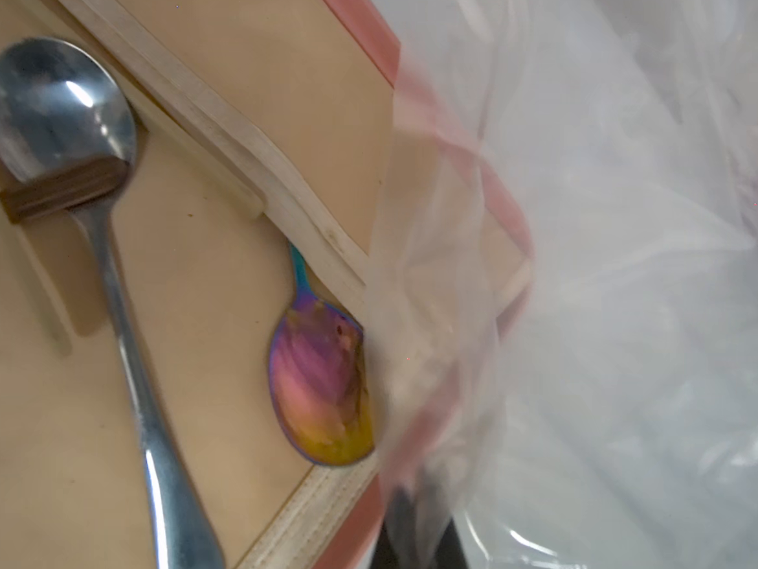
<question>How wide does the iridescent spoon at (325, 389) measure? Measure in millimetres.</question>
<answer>Somewhere near 33mm.</answer>
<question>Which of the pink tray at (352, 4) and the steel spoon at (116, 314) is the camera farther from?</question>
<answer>The pink tray, I'd say.</answer>
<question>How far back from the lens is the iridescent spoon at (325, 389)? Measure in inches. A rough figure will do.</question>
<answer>The camera is 6in from the iridescent spoon at (325, 389).</answer>
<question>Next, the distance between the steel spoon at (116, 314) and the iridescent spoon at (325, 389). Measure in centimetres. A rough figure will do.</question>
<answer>About 7cm.</answer>
